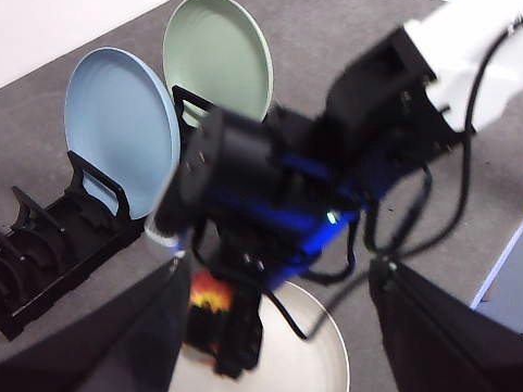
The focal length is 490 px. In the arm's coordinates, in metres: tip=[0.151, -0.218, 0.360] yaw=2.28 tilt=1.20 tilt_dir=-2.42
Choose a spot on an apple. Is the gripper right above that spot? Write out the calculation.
Apple: pixel (211, 291)
Spot straight below the gripper: below the image
Offset right in the image ≈ -0.059 m
Offset up in the image ≈ 0.122 m
Image right, in the arm's axes = (cos(yaw), sin(yaw)) = (cos(2.28), sin(2.28)) = (-0.651, 0.759)
Image up, in the arm's axes = (-sin(yaw), cos(yaw)) = (-0.759, -0.651)
Move = offset right × image right + offset up × image up = -0.059 × (-0.651, 0.759) + 0.122 × (-0.759, -0.651) = (-0.054, -0.124) m
Goal = tip + move = (0.151, -0.218) + (-0.054, -0.124) = (0.097, -0.342) m
Length of the move = √((-0.054)² + (-0.124)²) = 0.135 m
Lined up (within 0.02 m)? 0.135 ≥ 0.02, so no
